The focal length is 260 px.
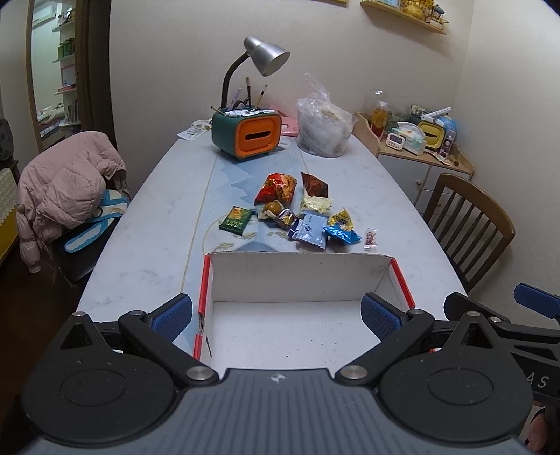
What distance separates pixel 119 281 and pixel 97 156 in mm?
832

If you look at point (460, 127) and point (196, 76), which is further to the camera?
point (460, 127)

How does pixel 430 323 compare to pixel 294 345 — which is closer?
pixel 430 323

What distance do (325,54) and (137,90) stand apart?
36.56 inches

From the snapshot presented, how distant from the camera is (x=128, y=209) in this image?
0.56 m

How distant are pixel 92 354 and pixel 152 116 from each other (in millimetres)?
1374

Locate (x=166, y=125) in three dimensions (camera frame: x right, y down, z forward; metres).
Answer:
(-0.565, -0.553, 1.171)

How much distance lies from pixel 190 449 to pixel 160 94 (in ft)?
4.51

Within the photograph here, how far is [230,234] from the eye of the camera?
1.777ft

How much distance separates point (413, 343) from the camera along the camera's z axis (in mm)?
71

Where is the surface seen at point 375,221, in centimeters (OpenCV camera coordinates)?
(25.0, -3.1, 63.8)

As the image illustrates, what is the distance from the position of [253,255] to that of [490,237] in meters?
1.06

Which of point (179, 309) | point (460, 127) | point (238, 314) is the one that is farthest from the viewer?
point (460, 127)

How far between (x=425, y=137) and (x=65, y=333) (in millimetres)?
1303

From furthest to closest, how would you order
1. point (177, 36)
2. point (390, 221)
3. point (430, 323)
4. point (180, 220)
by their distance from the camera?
point (177, 36) > point (390, 221) > point (180, 220) > point (430, 323)

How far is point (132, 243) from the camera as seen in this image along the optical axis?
0.48 meters

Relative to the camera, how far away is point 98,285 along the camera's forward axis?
391 millimetres

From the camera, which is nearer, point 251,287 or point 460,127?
point 251,287

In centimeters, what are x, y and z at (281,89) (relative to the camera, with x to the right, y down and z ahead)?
(2.1, -68.6, 111.6)

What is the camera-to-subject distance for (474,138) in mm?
1029

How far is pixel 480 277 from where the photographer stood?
0.89 meters

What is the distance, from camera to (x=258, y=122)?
2.471 ft

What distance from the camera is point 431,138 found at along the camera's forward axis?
1.11 m
